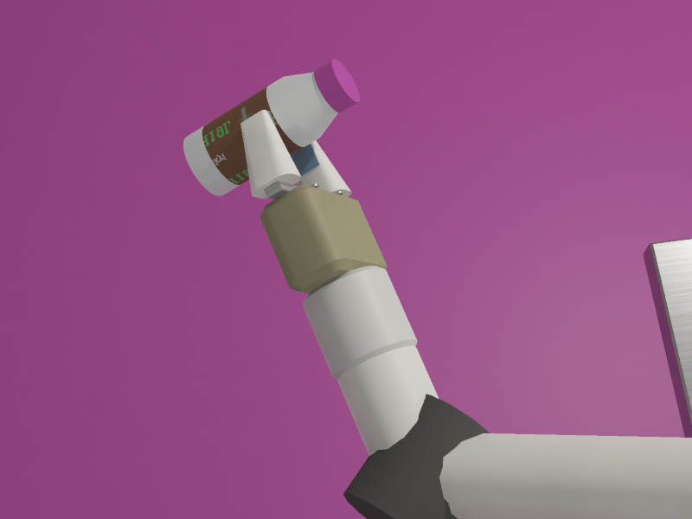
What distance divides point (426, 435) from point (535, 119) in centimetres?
122.5

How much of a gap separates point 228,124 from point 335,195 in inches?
3.13

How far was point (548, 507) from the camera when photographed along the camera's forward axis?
68.7cm

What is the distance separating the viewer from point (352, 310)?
0.745 m

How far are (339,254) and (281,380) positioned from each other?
1029 millimetres

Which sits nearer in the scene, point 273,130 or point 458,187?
point 273,130

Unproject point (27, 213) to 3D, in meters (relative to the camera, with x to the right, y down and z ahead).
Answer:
(-0.448, -0.065, 1.840)

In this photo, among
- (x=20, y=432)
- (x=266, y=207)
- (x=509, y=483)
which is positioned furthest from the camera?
(x=20, y=432)

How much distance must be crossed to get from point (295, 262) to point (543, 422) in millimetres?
1050

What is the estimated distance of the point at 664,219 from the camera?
1834mm

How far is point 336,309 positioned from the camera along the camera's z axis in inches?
29.44

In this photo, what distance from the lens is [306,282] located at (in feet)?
2.450

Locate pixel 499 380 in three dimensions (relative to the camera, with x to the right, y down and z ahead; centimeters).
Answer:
(20.6, 16.2, 175.3)

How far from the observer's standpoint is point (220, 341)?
1773 millimetres

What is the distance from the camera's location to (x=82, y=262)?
1814 millimetres

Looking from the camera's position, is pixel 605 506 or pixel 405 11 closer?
pixel 605 506

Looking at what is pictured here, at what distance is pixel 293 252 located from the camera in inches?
29.46

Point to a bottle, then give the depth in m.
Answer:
(291, 116), 0.778 m
